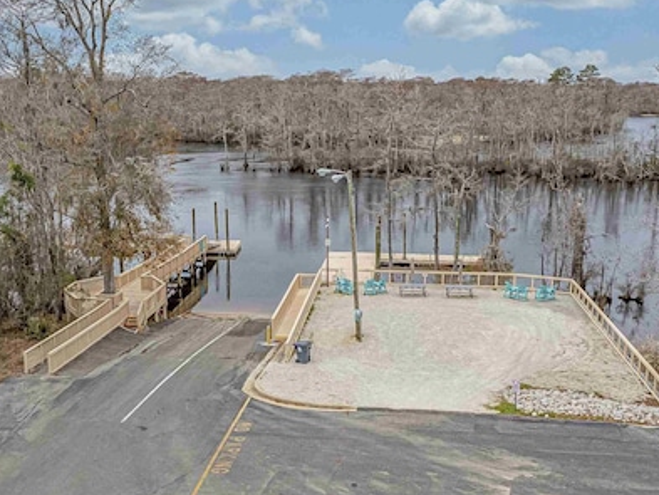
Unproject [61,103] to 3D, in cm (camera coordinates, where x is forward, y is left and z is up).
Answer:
(3041, 1136, 608)

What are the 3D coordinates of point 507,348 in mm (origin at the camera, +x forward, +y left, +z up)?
(22406, -5592, -3176)

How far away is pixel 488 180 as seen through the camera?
75.1 metres

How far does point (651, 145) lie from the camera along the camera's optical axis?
77964 millimetres

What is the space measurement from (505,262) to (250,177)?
44.2 meters

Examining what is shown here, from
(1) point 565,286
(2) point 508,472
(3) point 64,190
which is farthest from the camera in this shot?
(1) point 565,286

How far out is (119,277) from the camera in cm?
3071

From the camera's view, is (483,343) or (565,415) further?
(483,343)

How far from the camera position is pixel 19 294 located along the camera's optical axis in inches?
1035

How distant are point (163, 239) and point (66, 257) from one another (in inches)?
153

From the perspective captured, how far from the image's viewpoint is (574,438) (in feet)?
50.1

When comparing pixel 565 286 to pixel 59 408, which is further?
pixel 565 286

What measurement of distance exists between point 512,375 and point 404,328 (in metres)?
5.16

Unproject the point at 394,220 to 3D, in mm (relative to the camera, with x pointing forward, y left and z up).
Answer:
(51320, -4678, 1891)

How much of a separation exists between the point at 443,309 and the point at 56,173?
51.2ft

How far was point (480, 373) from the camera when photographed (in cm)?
2011

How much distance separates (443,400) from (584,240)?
25.9 m

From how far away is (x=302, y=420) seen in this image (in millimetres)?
16466

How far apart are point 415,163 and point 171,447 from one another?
6164 centimetres

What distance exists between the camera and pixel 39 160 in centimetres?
2627

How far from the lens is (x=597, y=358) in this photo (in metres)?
21.5

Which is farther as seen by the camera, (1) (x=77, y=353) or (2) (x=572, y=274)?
(2) (x=572, y=274)

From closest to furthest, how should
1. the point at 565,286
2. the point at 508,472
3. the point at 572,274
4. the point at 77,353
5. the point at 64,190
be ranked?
the point at 508,472
the point at 77,353
the point at 64,190
the point at 565,286
the point at 572,274
